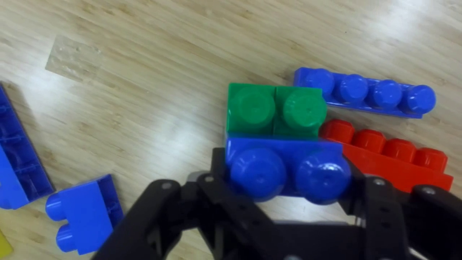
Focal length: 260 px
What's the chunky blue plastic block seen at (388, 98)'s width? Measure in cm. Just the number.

3.1

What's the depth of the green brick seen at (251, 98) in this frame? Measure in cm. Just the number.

16.3

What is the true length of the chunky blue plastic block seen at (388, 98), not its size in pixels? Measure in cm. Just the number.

13.0

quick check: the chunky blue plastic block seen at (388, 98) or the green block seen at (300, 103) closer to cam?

green block

